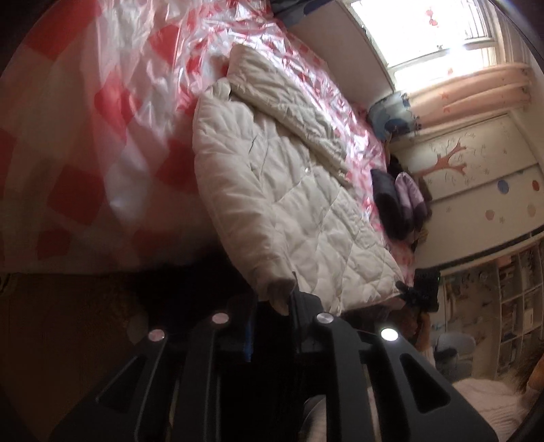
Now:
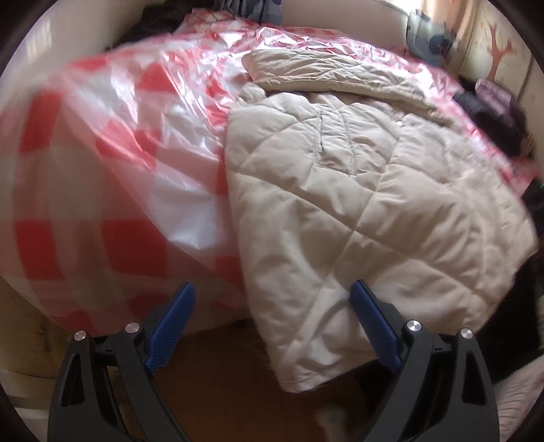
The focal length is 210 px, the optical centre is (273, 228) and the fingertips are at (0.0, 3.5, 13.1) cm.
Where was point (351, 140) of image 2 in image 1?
[261, 174]
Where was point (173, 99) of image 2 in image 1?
[166, 72]
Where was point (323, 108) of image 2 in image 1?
[258, 134]
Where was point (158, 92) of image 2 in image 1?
[159, 56]
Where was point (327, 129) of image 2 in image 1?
[251, 155]
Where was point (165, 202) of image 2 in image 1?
[120, 172]
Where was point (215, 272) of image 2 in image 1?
[129, 238]
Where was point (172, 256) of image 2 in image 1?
[101, 213]
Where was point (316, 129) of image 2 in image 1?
[244, 151]
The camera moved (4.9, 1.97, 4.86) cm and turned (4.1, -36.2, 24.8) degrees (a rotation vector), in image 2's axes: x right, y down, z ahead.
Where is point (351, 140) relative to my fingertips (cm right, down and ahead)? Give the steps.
In image 1: (261, 174)
Lens distortion: too large to triangulate
Estimated depth ≈ 18.2 cm
Right of the camera ≈ 7.6 cm
Down from the camera ≈ -8.5 cm
Offset = (right, down, depth) - fingertips = (7.6, -8.5, 18.2) - (0.0, 3.5, 13.1) = (7.6, -12.0, 5.1) cm
Between the fingers? no
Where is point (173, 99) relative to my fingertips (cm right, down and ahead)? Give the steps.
In image 1: (166, 72)
Lens distortion: too large to triangulate
Estimated depth ≈ 16.6 cm
Right of the camera ≈ -10.2 cm
Down from the camera ≈ -13.1 cm
Offset = (right, down, depth) - fingertips = (-10.2, -13.1, 16.6) - (0.0, 3.5, 13.1) = (-10.2, -16.6, 3.5) cm
Between the fingers? no
